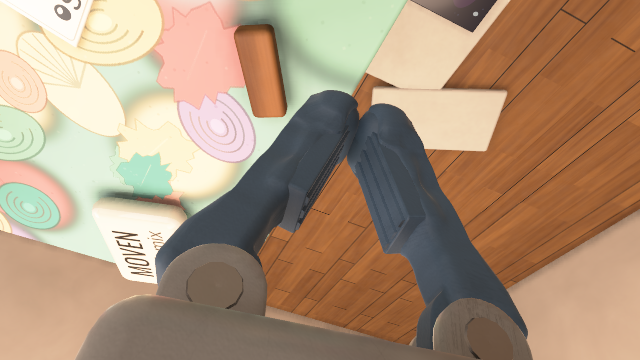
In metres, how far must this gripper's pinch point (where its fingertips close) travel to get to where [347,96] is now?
0.01

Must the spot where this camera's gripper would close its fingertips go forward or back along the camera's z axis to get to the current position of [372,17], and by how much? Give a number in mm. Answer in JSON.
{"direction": "forward", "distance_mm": 353}

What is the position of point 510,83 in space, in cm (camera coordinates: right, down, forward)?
(64.8, -32.8, 131.7)

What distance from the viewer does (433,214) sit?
0.09 metres

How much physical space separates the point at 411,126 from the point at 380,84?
1.31 m

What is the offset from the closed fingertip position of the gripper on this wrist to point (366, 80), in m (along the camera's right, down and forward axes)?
(0.153, -0.331, 1.237)

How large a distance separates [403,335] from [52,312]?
7.097 feet

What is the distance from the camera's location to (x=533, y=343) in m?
1.92

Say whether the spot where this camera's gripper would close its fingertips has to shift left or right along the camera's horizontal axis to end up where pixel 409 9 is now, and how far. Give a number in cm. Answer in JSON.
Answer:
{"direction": "right", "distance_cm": 25.7}

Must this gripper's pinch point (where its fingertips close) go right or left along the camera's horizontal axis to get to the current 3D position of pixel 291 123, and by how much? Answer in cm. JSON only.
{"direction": "left", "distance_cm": 1.8}

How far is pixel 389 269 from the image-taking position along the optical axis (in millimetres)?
2170

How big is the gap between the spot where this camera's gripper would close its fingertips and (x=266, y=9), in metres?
0.41

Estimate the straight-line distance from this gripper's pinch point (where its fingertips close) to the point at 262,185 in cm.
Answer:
4.7

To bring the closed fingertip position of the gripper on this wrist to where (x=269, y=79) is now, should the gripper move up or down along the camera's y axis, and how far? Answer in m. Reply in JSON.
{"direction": "up", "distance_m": 0.116}

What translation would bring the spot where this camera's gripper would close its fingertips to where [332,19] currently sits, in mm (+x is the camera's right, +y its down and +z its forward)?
(5, -182, 359)

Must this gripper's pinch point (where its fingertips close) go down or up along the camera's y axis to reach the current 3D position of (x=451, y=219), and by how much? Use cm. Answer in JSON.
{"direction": "down", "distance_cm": 2.7}

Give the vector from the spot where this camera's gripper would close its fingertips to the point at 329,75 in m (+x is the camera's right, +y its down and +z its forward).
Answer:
(0.003, -0.127, 0.413)

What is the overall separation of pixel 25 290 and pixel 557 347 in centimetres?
271.6

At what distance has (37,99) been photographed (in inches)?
24.02

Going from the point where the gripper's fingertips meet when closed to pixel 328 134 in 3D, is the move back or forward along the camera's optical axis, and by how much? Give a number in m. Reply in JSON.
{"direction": "back", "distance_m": 0.020}
